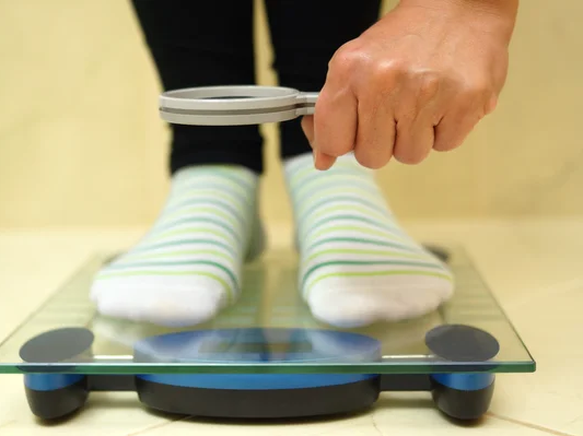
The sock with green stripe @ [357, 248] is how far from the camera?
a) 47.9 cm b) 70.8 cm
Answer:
b) 70.8 cm
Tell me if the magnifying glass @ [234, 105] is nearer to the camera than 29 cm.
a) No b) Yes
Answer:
a) No
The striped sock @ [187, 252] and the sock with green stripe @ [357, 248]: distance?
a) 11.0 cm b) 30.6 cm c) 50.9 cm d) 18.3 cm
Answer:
a) 11.0 cm
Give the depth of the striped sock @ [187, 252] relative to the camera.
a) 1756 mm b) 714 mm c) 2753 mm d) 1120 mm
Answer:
b) 714 mm
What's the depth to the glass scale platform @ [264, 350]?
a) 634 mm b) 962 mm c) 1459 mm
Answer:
a) 634 mm
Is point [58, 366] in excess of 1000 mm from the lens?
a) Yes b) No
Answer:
b) No
